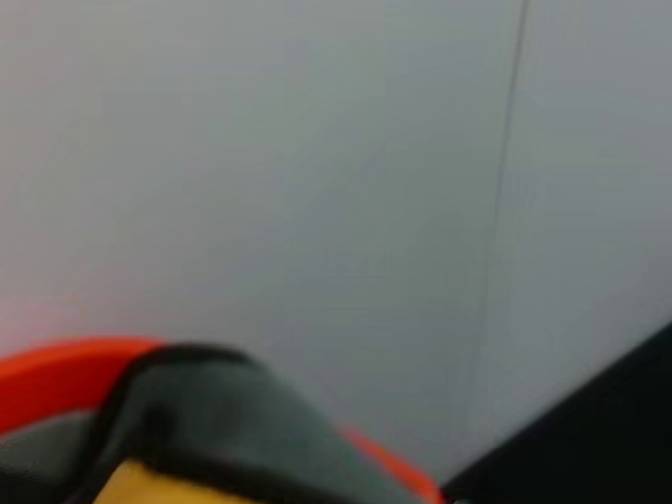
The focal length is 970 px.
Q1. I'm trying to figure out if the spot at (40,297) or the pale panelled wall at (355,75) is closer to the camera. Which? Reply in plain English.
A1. The nearer one is the spot at (40,297).

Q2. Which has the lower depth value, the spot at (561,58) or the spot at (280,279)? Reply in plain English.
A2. The spot at (280,279) is closer.

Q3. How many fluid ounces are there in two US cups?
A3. 16 fluid ounces

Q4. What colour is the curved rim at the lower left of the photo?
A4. Bright orange-red

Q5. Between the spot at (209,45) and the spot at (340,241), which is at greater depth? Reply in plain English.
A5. The spot at (340,241) lies farther out.

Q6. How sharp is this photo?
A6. It is blurry, with soft edges on the objects at the bottom.

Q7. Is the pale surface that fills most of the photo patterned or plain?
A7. Plain, with a thin seam line

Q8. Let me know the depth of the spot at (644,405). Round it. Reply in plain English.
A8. Around 25 in.

